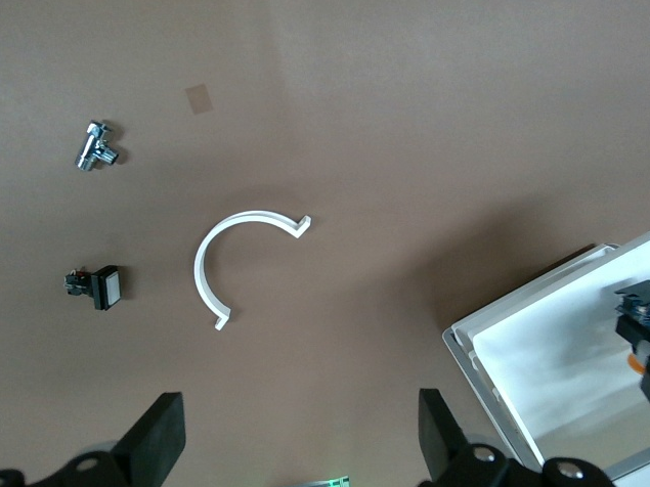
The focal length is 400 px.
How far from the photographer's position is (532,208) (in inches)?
21.35

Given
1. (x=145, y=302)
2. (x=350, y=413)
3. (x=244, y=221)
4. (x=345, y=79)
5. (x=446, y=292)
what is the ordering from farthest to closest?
(x=350, y=413) > (x=446, y=292) > (x=145, y=302) > (x=244, y=221) > (x=345, y=79)

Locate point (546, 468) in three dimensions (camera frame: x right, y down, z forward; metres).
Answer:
(0.056, 0.057, 0.098)

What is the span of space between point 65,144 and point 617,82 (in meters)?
0.679

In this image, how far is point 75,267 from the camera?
1.681 ft

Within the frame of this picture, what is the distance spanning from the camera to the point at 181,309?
1.789 ft

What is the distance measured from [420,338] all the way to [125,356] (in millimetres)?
429

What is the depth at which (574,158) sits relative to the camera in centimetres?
52.3

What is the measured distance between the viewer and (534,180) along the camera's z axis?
52.9 cm

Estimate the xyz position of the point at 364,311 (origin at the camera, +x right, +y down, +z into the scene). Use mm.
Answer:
(58, 98, 573)

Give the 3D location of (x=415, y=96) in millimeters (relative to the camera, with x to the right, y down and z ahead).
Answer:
(109, -178, 480)

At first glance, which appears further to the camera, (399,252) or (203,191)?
(399,252)

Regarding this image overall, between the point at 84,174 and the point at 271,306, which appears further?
the point at 271,306

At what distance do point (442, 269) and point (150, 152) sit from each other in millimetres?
411

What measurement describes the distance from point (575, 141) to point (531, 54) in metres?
0.130

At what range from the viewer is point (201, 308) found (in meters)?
0.547

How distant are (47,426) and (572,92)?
86.7 cm

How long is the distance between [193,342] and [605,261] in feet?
1.659

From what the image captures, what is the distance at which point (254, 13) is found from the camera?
0.436 metres

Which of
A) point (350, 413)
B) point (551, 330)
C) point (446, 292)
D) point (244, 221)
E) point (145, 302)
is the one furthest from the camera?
point (350, 413)

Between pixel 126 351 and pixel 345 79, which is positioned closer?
pixel 345 79

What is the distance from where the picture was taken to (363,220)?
1.727 feet

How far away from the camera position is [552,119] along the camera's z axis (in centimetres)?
50.4
